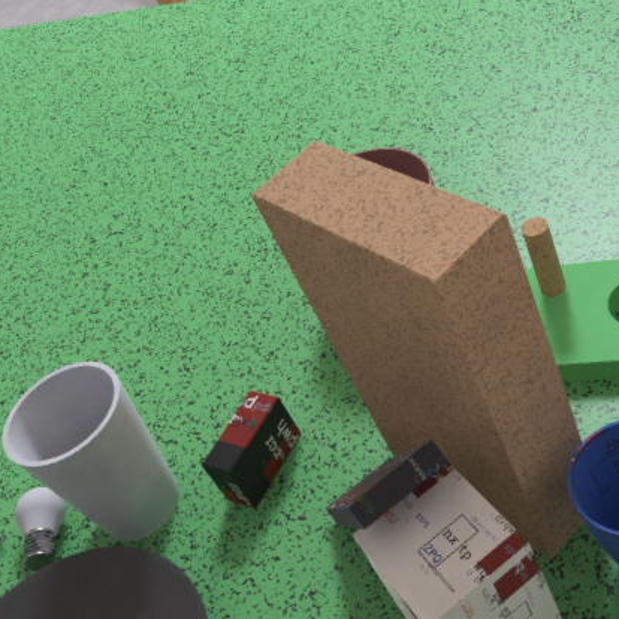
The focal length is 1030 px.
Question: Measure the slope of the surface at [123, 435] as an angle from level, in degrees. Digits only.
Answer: 84

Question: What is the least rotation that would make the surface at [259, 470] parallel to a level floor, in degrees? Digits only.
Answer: 90

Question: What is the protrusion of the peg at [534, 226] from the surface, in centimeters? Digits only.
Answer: 4.9

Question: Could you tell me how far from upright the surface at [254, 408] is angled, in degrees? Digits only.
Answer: 90

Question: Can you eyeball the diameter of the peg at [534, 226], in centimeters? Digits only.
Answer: 1.5

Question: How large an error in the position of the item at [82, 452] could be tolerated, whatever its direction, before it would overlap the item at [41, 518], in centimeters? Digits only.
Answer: 1.9

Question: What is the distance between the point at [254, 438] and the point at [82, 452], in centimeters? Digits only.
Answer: 9.0

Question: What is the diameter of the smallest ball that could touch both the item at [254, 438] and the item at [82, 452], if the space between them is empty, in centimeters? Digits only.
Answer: 2.8

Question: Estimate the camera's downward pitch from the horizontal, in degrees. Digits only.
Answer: 41

